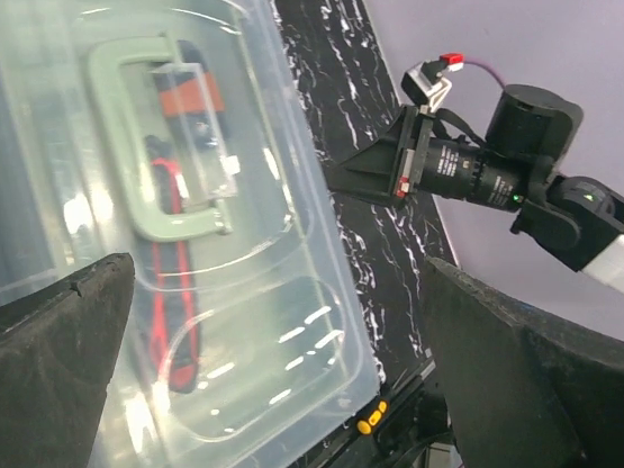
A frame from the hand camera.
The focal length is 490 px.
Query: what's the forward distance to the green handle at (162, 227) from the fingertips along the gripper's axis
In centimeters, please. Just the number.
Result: 7.4
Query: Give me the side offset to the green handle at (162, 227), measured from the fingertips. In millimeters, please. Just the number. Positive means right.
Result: -60
